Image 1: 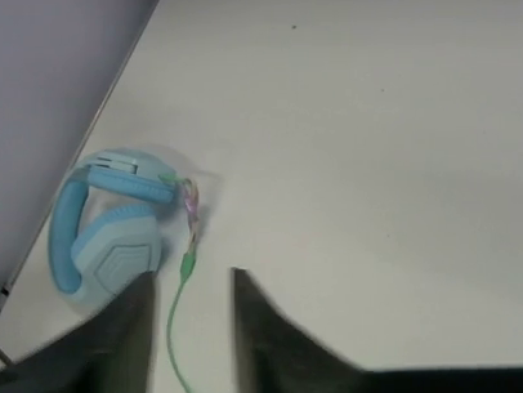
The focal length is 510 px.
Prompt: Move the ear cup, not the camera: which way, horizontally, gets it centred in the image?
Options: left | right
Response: right

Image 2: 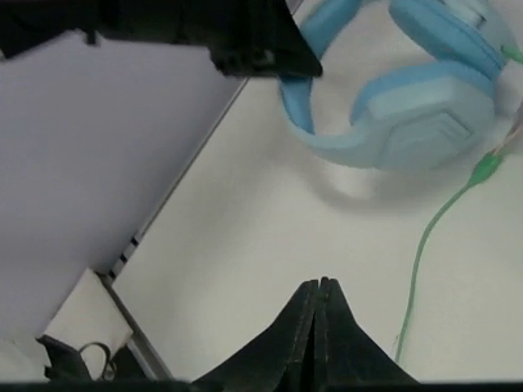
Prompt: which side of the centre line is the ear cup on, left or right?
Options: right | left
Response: right

